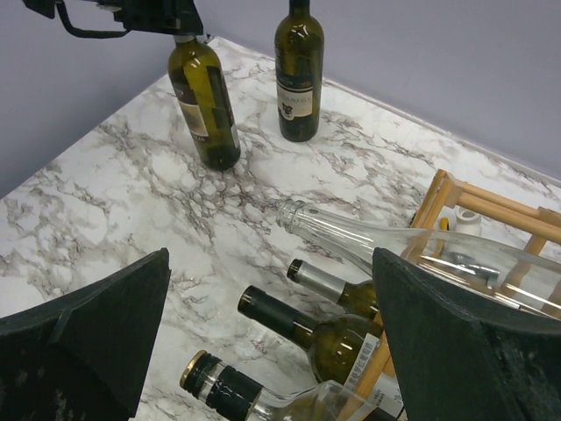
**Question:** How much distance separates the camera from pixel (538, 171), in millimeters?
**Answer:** 591 millimeters

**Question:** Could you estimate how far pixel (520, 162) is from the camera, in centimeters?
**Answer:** 60.1 centimeters

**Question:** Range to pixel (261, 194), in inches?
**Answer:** 23.0 inches

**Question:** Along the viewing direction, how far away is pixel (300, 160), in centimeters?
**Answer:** 62.0 centimeters

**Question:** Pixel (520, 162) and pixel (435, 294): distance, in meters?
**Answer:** 0.644 meters

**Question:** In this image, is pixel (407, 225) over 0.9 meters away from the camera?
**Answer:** no

